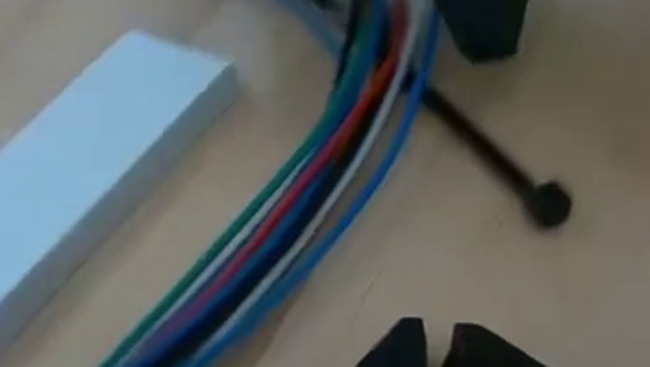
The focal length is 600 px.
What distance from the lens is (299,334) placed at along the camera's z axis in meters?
0.104

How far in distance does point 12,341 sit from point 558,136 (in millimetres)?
117

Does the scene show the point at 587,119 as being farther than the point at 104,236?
No

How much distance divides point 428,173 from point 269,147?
0.039 m

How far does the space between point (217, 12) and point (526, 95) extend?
98 millimetres

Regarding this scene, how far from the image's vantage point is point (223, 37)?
6.65 inches

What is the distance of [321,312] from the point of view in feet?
0.344

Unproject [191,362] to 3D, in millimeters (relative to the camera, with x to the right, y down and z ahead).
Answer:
(-23, 32, 107)

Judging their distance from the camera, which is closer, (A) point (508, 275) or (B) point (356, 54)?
(A) point (508, 275)

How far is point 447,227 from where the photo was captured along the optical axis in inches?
4.17

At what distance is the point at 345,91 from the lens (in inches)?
5.02

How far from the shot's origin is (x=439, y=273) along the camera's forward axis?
0.101 metres

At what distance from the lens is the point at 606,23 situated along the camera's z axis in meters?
0.122

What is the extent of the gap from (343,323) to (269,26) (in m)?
0.091

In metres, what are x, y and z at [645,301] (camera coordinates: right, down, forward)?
(0.048, 0.017, 0.084)

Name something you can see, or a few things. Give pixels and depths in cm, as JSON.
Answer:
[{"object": "ziptie", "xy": [506, 164], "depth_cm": 10.6}]

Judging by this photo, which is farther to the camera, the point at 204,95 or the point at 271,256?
the point at 204,95

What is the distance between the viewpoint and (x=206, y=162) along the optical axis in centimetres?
14.0
